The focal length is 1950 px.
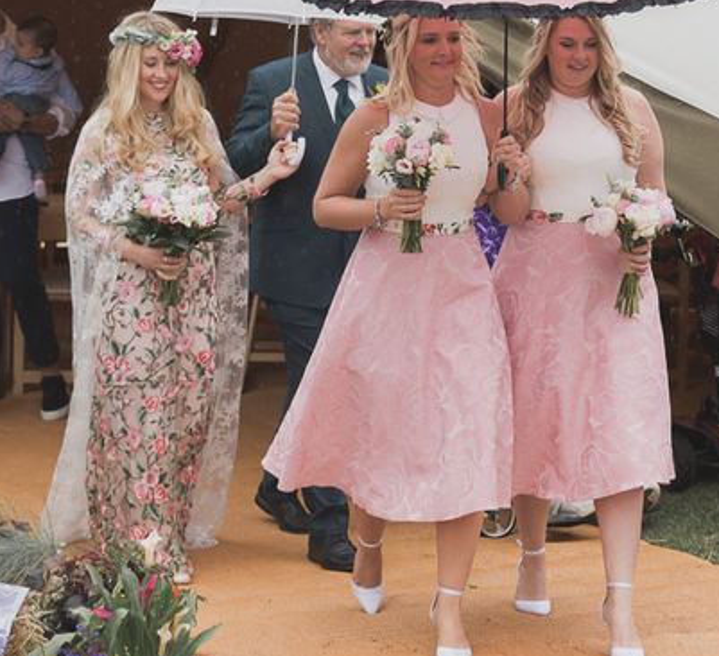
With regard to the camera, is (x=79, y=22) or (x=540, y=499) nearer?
(x=540, y=499)

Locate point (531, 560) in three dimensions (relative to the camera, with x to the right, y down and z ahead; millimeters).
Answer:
(529, 714, 5980)

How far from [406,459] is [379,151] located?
2.91 feet

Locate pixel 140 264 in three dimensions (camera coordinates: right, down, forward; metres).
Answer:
(-0.69, -0.20, 6.18)

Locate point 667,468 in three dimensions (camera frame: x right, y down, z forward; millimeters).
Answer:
(878, 402, 5518)

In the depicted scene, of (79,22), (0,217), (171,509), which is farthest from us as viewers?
(79,22)

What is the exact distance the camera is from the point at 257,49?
497 inches

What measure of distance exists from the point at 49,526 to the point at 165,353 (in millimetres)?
652

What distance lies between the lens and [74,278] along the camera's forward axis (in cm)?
645

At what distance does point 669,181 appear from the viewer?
7189 mm

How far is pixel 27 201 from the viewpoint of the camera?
8996 mm

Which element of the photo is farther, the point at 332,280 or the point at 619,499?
the point at 332,280

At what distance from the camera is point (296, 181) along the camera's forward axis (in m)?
6.52

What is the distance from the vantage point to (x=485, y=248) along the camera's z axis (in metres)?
6.69

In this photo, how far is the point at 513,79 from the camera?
7.30 metres

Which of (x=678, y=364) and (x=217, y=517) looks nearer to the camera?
(x=217, y=517)

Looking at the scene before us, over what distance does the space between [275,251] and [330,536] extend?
976mm

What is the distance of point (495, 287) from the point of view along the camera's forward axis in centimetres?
563

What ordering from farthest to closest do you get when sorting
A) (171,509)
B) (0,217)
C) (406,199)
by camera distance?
(0,217) > (171,509) > (406,199)

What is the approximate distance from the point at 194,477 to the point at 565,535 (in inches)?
57.0

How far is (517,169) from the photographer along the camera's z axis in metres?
5.41

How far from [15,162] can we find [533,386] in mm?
4074

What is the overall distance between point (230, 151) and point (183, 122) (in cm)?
37
